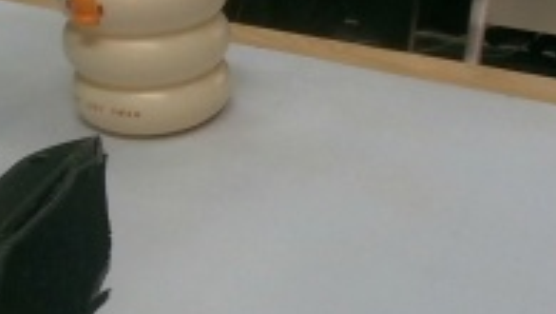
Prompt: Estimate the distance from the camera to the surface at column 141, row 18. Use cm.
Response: 33.5cm

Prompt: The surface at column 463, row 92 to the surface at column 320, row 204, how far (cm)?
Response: 17.5cm

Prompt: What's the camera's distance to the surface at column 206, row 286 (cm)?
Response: 26.8cm

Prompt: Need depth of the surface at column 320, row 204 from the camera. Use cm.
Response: 32.0cm

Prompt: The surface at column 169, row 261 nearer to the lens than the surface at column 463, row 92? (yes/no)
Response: yes

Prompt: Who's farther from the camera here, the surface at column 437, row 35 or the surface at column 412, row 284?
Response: the surface at column 437, row 35

